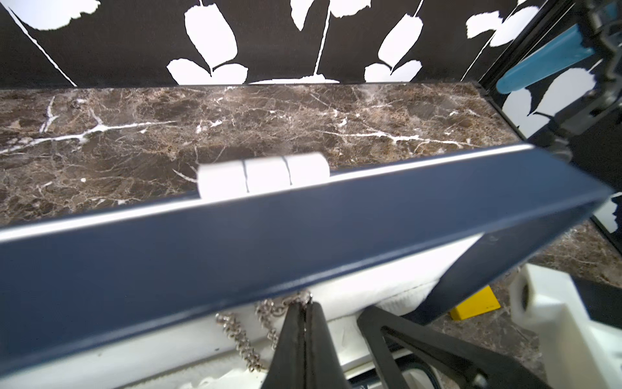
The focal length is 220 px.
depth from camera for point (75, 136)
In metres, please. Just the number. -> 0.309
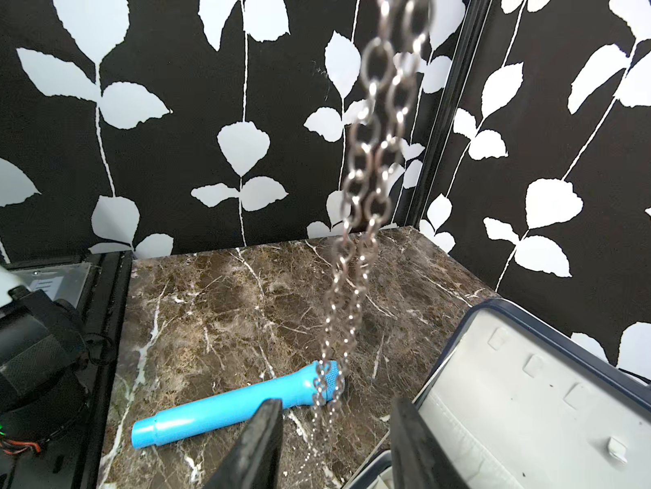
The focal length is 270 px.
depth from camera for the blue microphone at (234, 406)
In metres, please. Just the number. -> 0.309
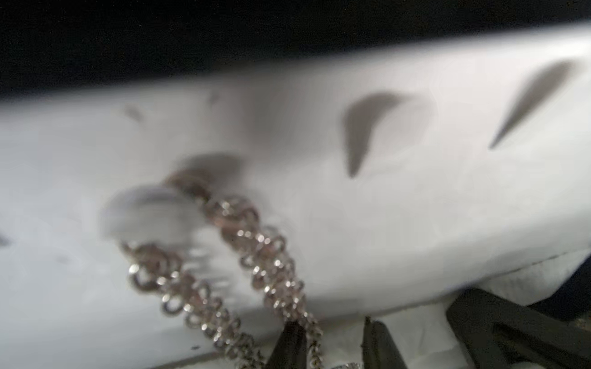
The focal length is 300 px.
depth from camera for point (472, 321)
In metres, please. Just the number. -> 0.108
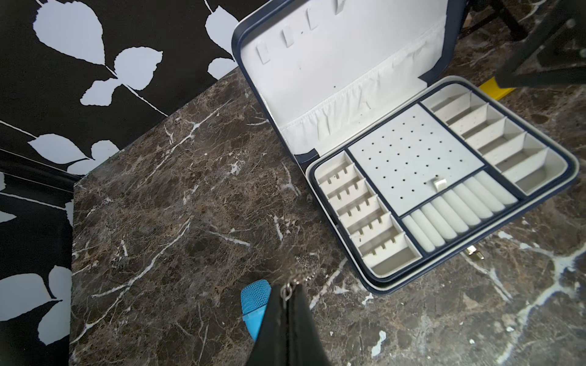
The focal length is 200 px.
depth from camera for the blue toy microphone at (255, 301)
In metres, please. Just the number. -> 0.257
